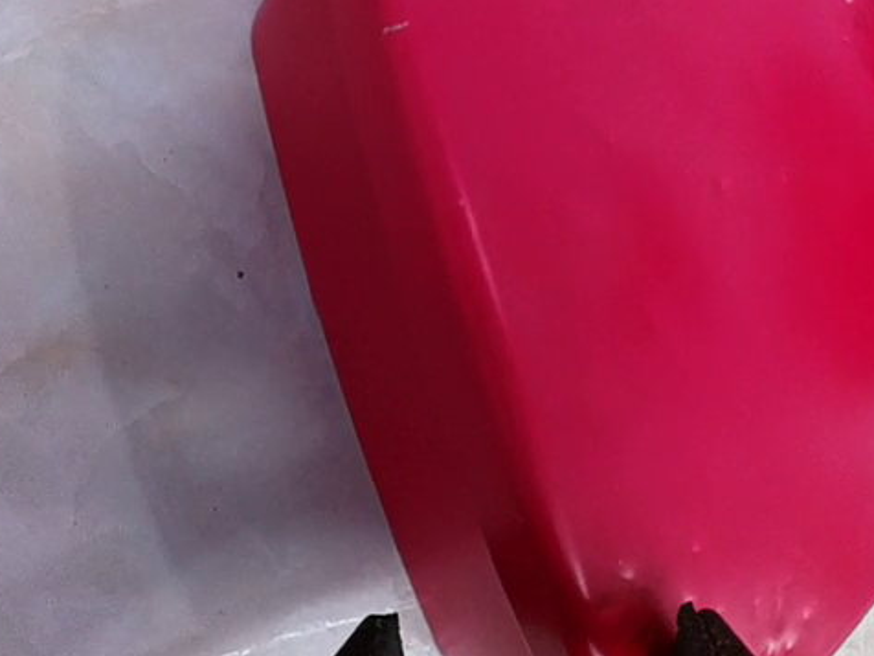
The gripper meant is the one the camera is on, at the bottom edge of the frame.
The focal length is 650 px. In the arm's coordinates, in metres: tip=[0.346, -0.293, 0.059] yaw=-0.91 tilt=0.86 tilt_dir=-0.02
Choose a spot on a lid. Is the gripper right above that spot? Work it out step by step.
Lid: at (678, 247)
Spot straight below the gripper: (540, 642)
Error right in the picture: about 0.016 m
Error up in the picture: about 0.061 m
Picture right, in the arm's axes = (cos(yaw), sin(yaw)) = (cos(-0.91), sin(-0.91)) = (0.614, -0.790)
Picture up, in the arm's axes = (-sin(yaw), cos(yaw)) = (0.790, 0.614)
Move = error right * picture right + error up * picture up = 0.016 * (0.614, -0.790) + 0.061 * (0.790, 0.614) = (0.058, 0.025) m
Target = tip + move = (0.346, -0.293) + (0.058, 0.025) = (0.404, -0.268) m
Distance to move = sqrt(0.058^2 + 0.025^2) = 0.063 m
Lined up (within 0.02 m)? 0.063 >= 0.02, so no
